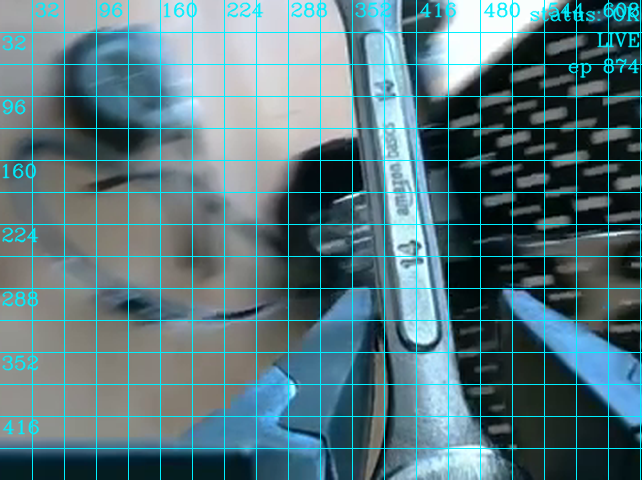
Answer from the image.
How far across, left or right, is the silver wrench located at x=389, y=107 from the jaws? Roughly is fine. left 0.01 meters
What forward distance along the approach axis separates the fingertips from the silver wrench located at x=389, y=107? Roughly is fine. 0.01 meters
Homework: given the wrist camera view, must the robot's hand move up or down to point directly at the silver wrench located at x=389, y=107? up
